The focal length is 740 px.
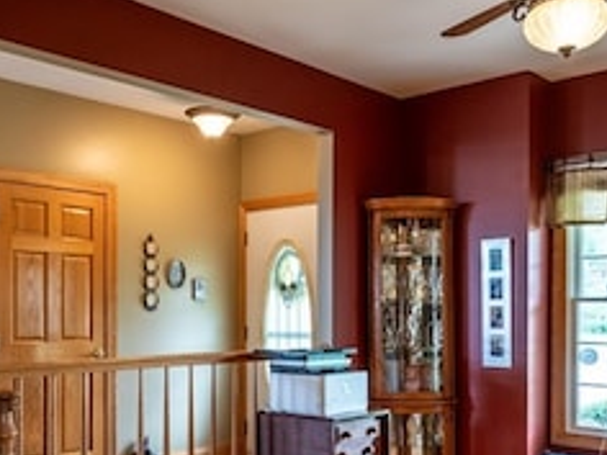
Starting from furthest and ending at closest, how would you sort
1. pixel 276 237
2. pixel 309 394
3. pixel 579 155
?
pixel 276 237, pixel 579 155, pixel 309 394

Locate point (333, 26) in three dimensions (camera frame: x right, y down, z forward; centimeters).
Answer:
(14, -99, 390)

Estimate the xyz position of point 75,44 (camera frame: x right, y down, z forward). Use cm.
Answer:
(-99, -77, 330)

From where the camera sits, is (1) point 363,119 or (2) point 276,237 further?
(2) point 276,237

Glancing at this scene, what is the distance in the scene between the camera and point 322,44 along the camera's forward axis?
4.15m

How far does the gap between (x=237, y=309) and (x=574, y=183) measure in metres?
2.75

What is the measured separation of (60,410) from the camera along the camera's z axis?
4.69m

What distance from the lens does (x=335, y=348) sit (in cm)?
430

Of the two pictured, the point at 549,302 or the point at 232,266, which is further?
the point at 232,266

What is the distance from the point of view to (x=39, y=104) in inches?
193

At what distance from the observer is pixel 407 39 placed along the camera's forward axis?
4.07 meters

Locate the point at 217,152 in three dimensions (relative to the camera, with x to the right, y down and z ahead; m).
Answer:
(-0.69, -0.56, 5.99)

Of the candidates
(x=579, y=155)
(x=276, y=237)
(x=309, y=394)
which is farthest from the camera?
(x=276, y=237)

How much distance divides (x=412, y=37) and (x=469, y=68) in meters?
0.64

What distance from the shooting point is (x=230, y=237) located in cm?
600

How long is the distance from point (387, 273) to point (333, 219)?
0.50 meters

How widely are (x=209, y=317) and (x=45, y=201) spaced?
1.58 m

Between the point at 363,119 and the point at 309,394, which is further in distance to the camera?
the point at 363,119

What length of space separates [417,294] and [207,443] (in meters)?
2.10

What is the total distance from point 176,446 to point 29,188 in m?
2.14

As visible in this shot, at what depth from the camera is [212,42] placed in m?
3.91

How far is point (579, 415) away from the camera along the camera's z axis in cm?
443

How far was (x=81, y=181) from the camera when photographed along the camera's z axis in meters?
5.05
